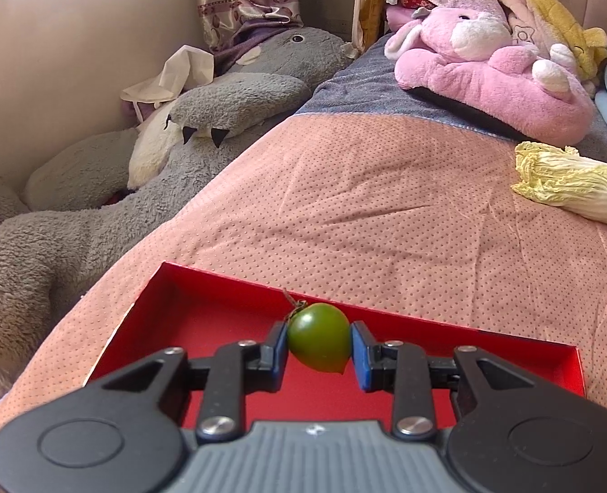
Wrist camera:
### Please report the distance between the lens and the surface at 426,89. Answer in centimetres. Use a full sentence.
From the viewpoint of this photo, the surface at 426,89 is 48.1 centimetres away.

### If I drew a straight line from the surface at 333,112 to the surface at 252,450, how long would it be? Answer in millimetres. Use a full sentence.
The estimated distance from the surface at 252,450 to the surface at 333,112 is 522 millimetres.

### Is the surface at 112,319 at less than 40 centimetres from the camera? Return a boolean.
True

